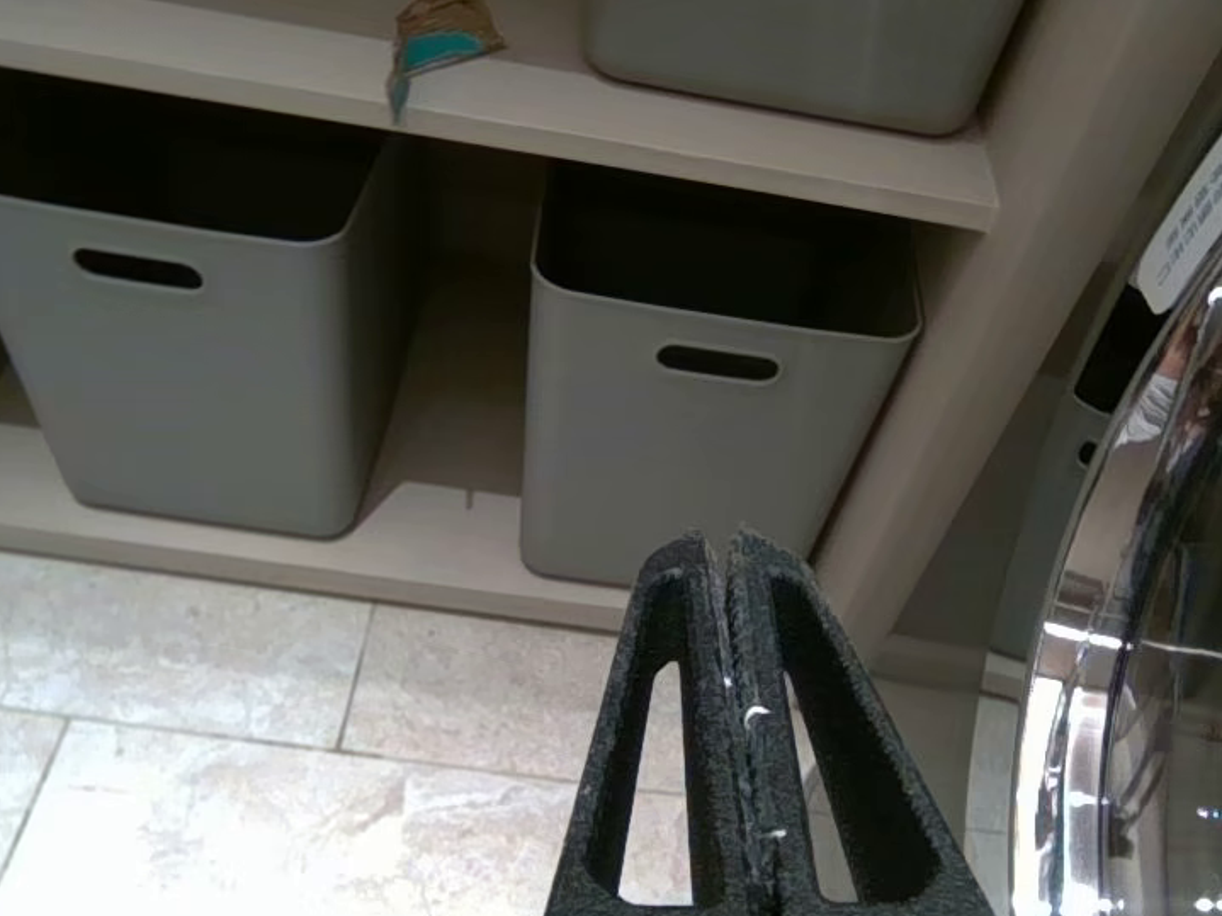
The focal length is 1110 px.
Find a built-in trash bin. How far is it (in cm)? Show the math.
Pixel: (651, 403)
Opposite edges: (530, 364), (872, 421)
Span in the image = sqrt((872 - 530)^2 + (421 - 364)^2) = 347 px
True span ≈ 23.6 cm
Distance = focal length * true span / span in the image = 1110 * 23.6 / 347 = 75.5 cm
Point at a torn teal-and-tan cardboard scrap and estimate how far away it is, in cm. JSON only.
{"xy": [441, 43], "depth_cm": 60.8}
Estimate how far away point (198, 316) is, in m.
0.725
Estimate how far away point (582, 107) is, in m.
0.619
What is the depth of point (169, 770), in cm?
81.4
